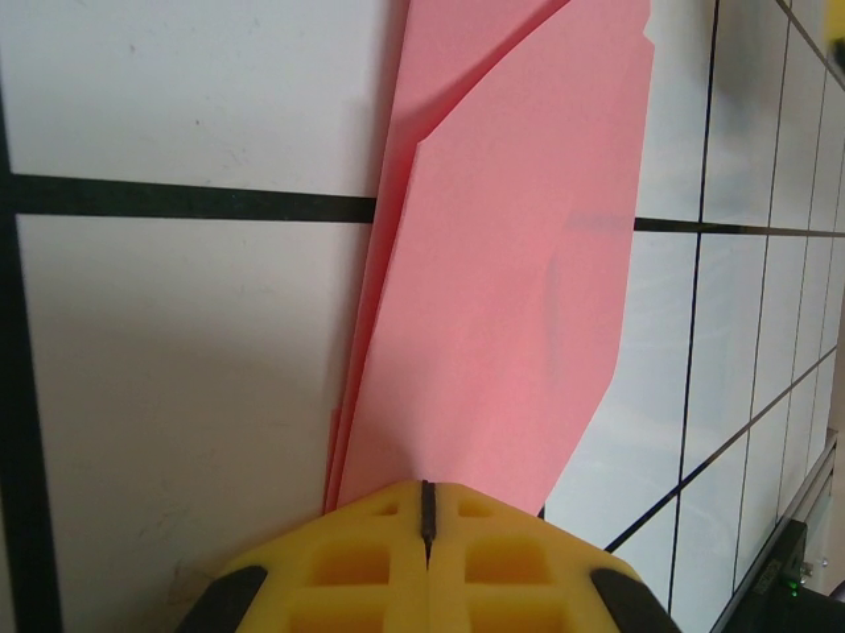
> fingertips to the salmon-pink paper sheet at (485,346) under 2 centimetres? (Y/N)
N
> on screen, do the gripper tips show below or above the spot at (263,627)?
above
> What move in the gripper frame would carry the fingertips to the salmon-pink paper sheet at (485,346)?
1.1 centimetres right, 2.1 centimetres up, 2.2 centimetres forward
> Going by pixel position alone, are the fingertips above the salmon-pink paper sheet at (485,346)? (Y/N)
N
